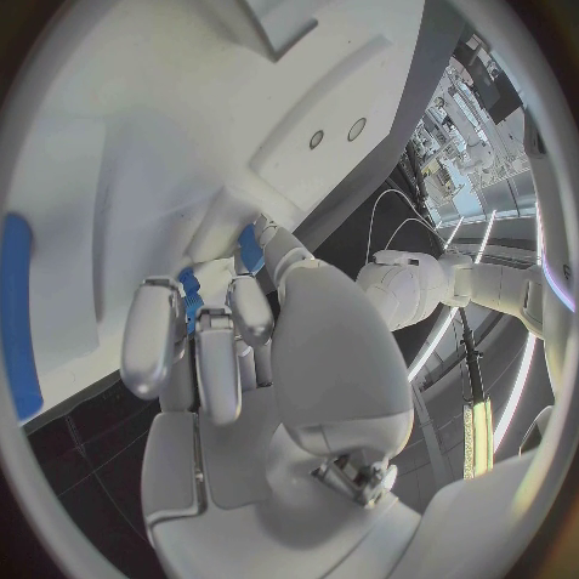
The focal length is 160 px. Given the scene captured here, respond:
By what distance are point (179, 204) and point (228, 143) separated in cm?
3.4

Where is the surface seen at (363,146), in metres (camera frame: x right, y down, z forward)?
(0.084, -0.129, 0.147)

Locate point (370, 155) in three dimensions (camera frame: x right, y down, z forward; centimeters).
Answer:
(12.3, -16.0, 19.7)

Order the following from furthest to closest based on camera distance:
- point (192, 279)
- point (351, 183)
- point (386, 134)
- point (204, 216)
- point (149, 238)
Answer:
1. point (351, 183)
2. point (386, 134)
3. point (192, 279)
4. point (204, 216)
5. point (149, 238)

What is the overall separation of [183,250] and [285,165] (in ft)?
0.268

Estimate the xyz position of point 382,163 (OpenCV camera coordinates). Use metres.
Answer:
(0.200, -0.213, 0.276)

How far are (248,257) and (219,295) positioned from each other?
12.2cm

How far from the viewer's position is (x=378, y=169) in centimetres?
29.2

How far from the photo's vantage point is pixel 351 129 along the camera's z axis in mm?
103

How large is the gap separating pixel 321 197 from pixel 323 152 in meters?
0.083

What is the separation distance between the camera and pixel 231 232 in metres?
0.112

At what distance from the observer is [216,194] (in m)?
0.082

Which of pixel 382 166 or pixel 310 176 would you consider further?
pixel 382 166

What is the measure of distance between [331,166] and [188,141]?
0.439 feet

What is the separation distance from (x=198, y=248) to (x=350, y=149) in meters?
0.156

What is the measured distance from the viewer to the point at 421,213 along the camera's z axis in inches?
20.46

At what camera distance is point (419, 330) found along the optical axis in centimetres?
104.9

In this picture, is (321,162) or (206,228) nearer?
(206,228)

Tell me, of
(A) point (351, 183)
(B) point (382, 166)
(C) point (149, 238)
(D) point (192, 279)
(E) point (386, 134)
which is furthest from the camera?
(B) point (382, 166)

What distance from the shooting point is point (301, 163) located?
10.3 cm

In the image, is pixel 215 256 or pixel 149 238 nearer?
pixel 149 238

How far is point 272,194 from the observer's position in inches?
4.80

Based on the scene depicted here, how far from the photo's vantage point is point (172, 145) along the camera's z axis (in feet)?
0.140
